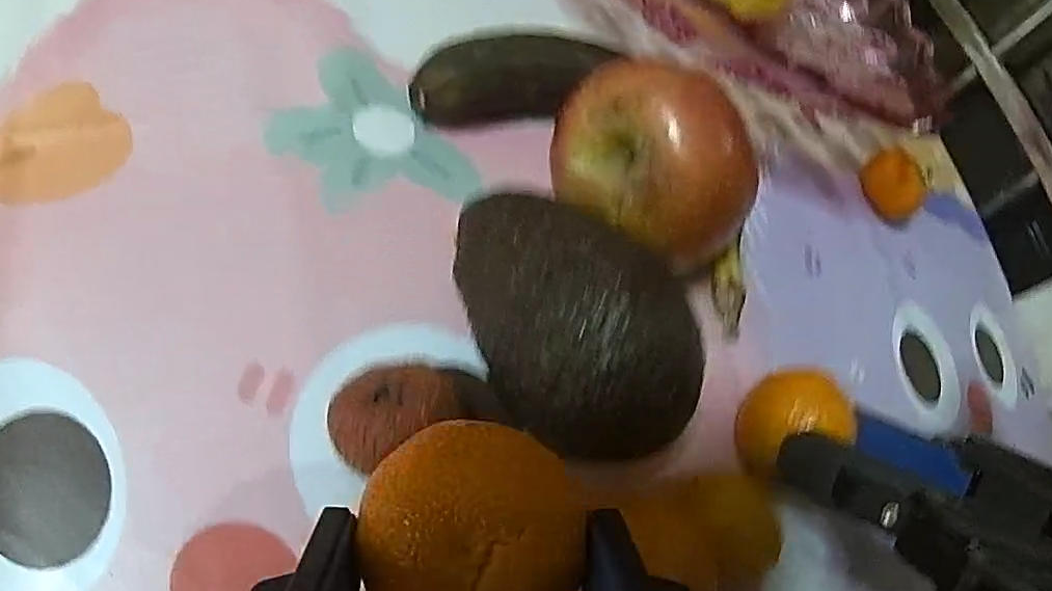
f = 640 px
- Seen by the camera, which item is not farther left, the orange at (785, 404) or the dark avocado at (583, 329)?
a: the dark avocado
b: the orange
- b
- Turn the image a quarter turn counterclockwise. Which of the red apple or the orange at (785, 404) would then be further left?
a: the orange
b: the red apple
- b
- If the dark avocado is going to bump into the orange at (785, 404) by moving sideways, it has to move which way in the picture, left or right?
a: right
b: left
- a
